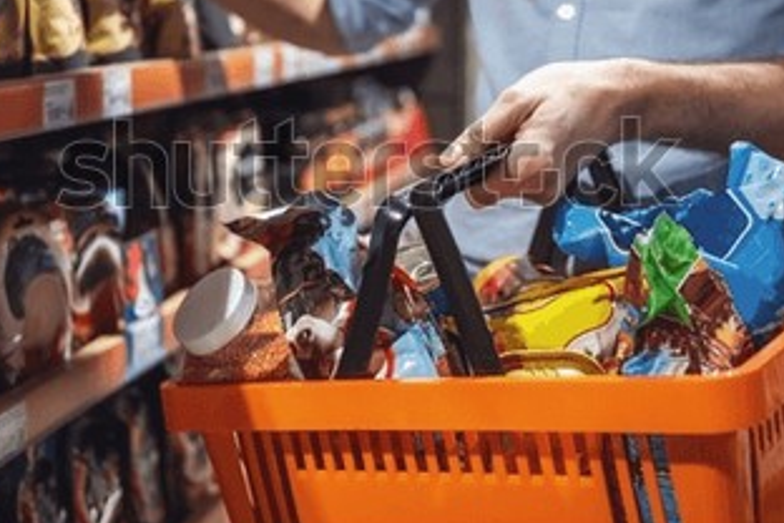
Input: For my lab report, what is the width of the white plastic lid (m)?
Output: 0.06 m
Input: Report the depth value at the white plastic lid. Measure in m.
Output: 1.43 m
